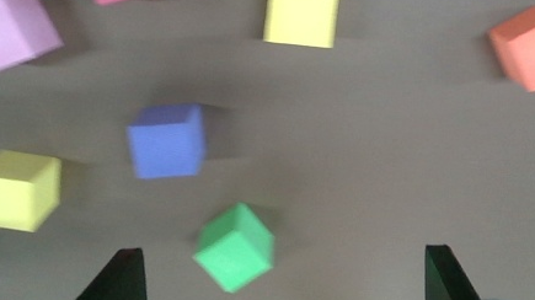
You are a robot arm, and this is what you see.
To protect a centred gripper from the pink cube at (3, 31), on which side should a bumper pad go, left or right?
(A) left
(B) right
(A) left
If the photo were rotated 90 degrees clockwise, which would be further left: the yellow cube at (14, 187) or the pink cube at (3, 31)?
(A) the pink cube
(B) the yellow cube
(B) the yellow cube
